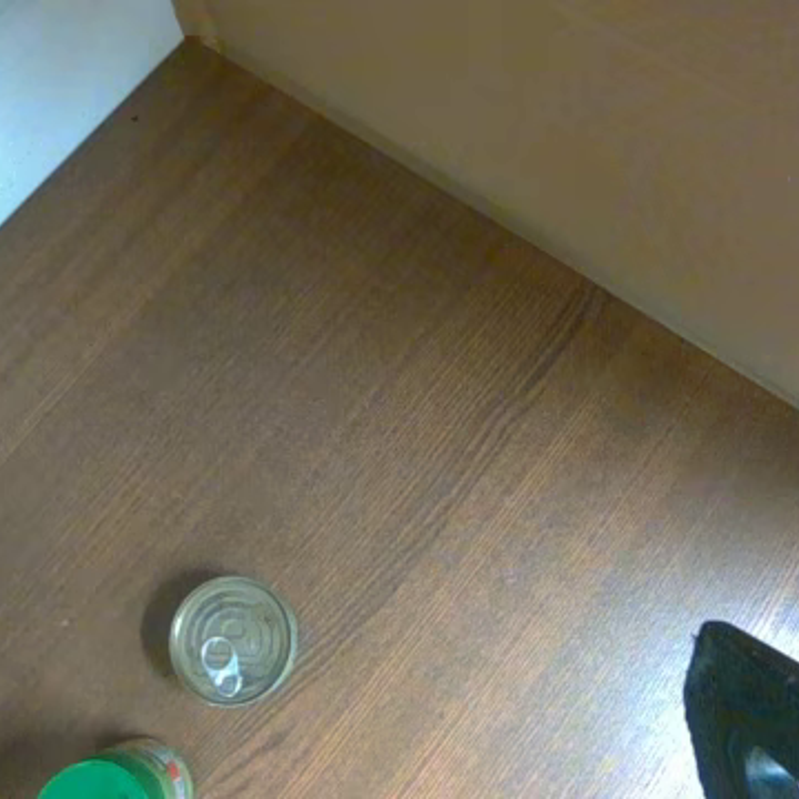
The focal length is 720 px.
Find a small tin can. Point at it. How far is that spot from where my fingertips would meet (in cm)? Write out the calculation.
Where the fingertips would meet: at (318, 661), depth ~ 9.5 cm
Small tin can: at (231, 640), depth ~ 43.6 cm
Ahead = object depth - fingertip depth = 43.6 - 9.5 = 34.1 cm
Right of the fingertips ~ -5.3 cm
Down from the fingertips ~ 11.3 cm
Distance = sqrt(ahead**2 + right**2 + down**2) = sqrt(34.1**2 + (-5.3)**2 + 11.3**2) = 36.3 cm
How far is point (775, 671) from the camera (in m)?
0.07
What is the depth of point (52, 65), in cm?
52.3
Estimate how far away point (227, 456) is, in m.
0.50
